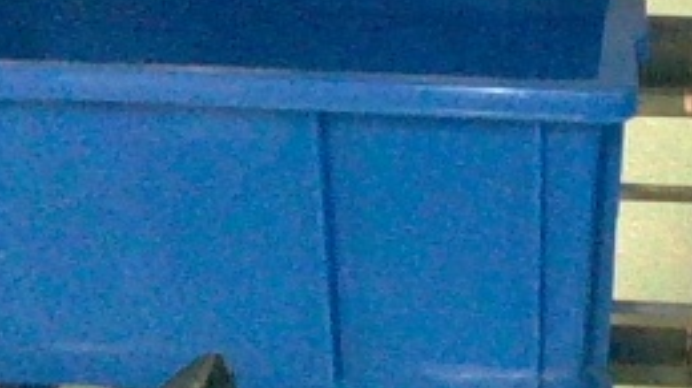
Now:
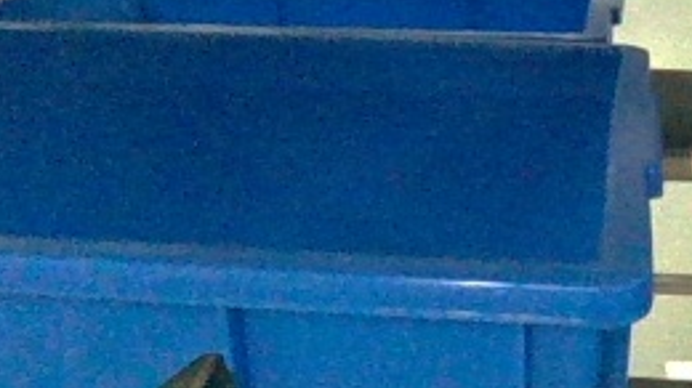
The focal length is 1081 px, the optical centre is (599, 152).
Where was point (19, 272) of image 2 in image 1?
[160, 83]
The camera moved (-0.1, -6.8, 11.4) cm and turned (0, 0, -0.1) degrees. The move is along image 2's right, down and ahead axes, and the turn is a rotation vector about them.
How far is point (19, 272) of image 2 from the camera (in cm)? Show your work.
Same point in image 1: (160, 83)
Lens distortion: small
With the camera's turn undone = (160, 83) rotated by (0, 0, 0.1) degrees = (160, 82)
Shift in y = 82 - 272 = -190 px
Pixels from centre = 82 - 152 = -70 px
Depth = (focal length * move down - pixels from centre * move ahead) / shift = (1081 * (-6.8) - (-70) * 11.4) / (-190) = (-7350.8 - (-798)) / (-190) = -6552.8 / (-190) = 34.5 cm
